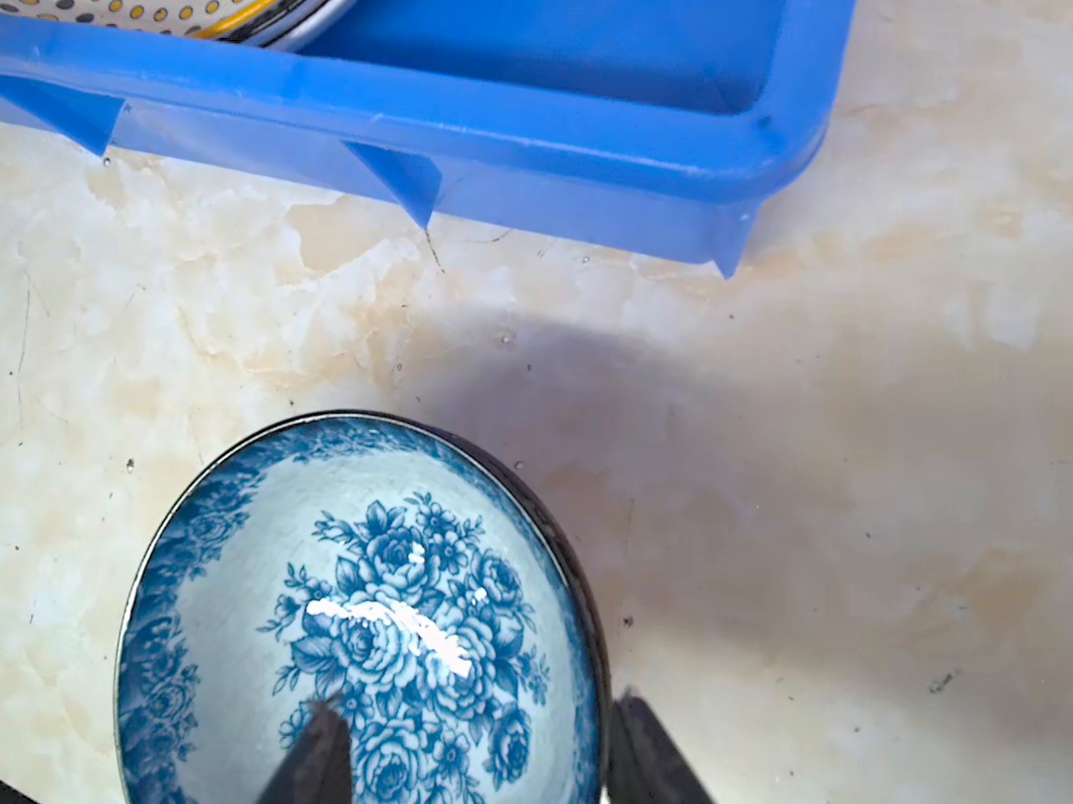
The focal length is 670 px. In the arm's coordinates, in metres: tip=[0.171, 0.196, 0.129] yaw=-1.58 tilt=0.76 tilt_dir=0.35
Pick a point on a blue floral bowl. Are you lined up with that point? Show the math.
Blue floral bowl: at (375, 595)
Spot straight below the gripper: (560, 651)
Offset right in the picture ≈ -0.052 m
Offset up in the picture ≈ 0.010 m
Picture right, in the arm's axes = (cos(yaw), sin(yaw)) = (cos(-1.58), sin(-1.58)) = (-0.009, -1.000)
Picture up, in the arm's axes = (-sin(yaw), cos(yaw)) = (1.000, -0.009)
Move = offset right * picture right + offset up * picture up = -0.052 * (-0.009, -1.000) + 0.010 * (1.000, -0.009) = (0.010, 0.052) m
Target = tip + move = (0.171, 0.196) + (0.010, 0.052) = (0.181, 0.248) m
Length of the move = sqrt(0.010^2 + 0.052^2) = 0.053 m
Lined up (within 0.02 m)? 0.053 >= 0.02, so no
